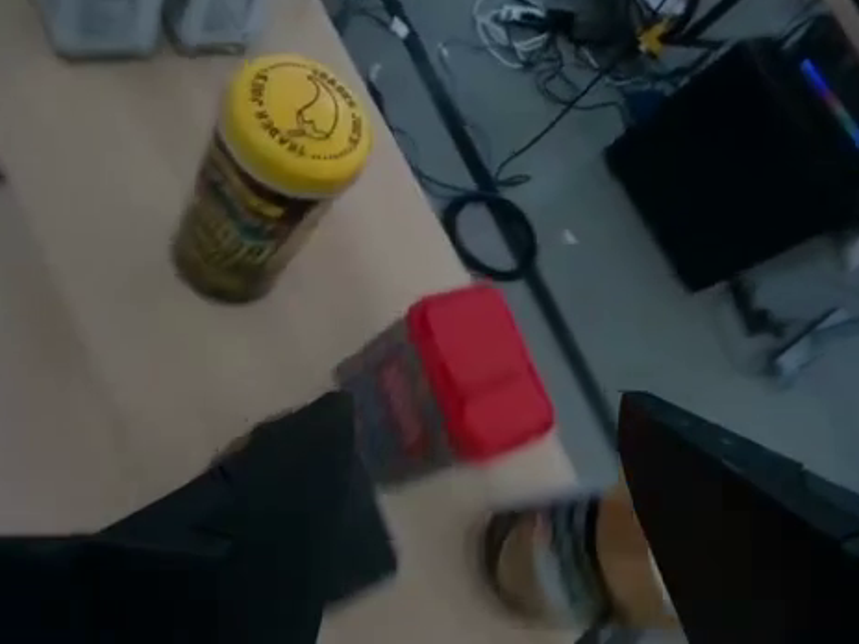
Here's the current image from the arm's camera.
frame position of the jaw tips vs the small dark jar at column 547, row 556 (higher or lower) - higher
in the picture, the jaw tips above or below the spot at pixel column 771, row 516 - above
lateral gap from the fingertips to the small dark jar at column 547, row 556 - 3.5 centimetres right
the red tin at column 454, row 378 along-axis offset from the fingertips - 10.1 centimetres
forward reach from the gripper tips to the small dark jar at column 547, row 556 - 9.4 centimetres
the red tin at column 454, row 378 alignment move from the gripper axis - 0.3 centimetres left, then 4.3 centimetres down
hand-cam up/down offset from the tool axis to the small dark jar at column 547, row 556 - 11.9 centimetres down
